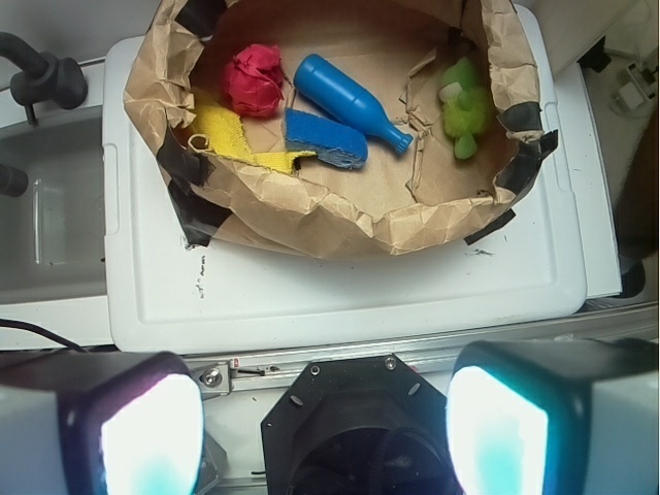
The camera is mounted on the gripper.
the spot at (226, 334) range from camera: 27.6cm.
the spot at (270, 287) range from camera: 28.0cm.
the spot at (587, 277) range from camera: 26.5cm.
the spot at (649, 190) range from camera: 36.2cm.
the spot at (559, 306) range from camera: 26.9cm.
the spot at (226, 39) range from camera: 27.9cm.
